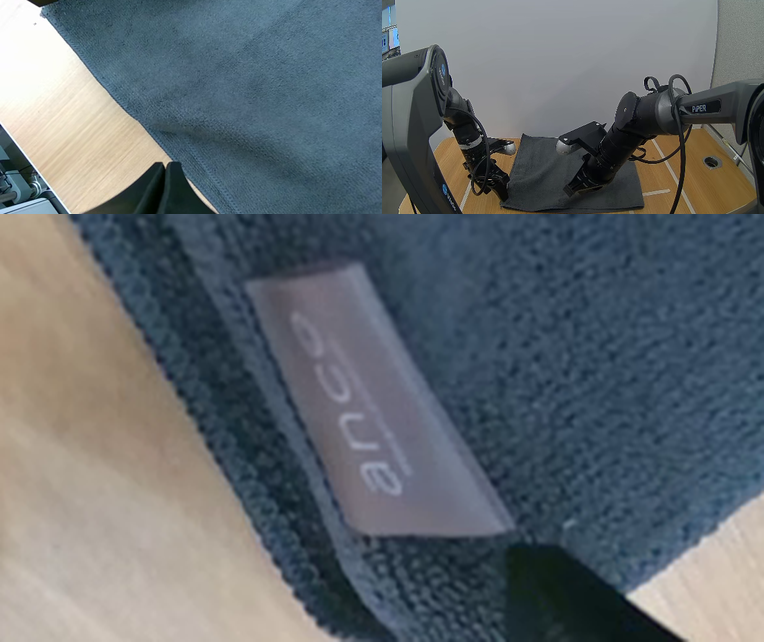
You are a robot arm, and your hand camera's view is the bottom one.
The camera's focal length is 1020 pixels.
(1) Tell me the width of the small sewn label located at (376, 403) in the real world.
Solution: Approximately 17 mm.
(2) Give me a length estimate for the small sewn label located at (376, 403).
Solution: My estimate is 41 mm.
